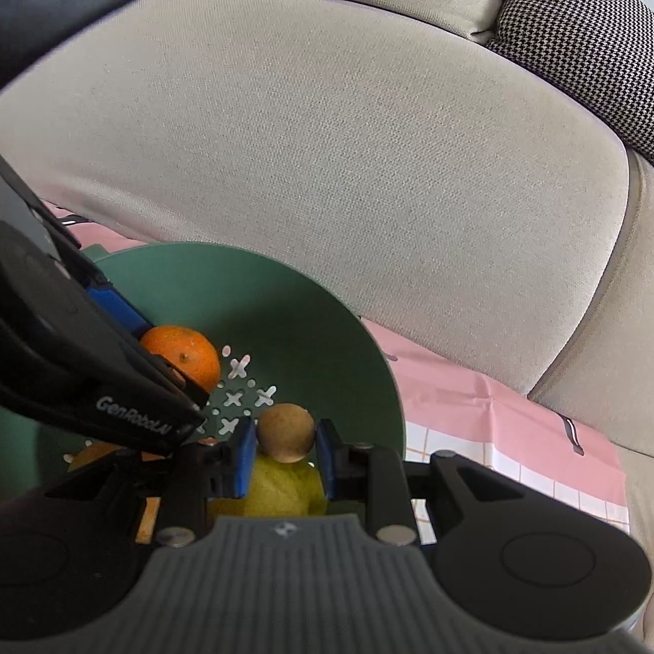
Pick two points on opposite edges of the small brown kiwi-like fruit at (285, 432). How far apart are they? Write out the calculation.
Real size ≈ 2.5 cm
Opposite edges: (285, 403), (285, 463)
Apparent size = 463 - 403 = 60 px
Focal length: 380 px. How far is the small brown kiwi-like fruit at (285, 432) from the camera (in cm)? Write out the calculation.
Depth = focal length × real size / apparent size = 380 × 2.5 / 60 = 15.8 cm
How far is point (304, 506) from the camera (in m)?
0.154
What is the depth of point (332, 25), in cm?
25.4
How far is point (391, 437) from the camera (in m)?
0.168
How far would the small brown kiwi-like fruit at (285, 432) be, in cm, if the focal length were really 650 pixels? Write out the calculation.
Depth = focal length × real size / apparent size = 650 × 2.5 / 60 = 27.1 cm
